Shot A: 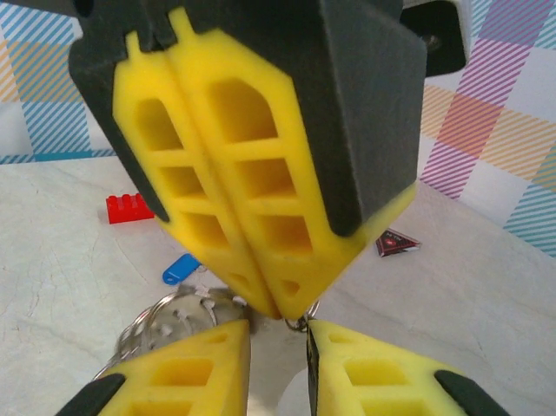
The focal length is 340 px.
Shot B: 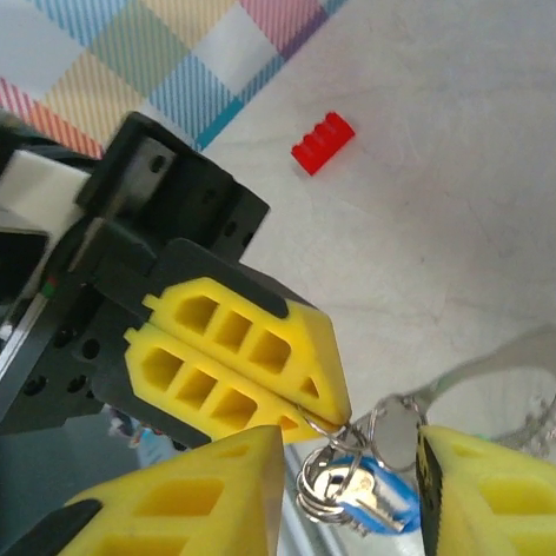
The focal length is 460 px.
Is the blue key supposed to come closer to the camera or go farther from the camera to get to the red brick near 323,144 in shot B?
farther
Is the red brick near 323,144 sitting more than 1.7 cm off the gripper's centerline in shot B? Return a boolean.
true
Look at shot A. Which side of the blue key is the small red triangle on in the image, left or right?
right
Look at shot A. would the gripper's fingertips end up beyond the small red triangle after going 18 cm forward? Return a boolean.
false
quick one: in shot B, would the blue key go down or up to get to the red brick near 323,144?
up
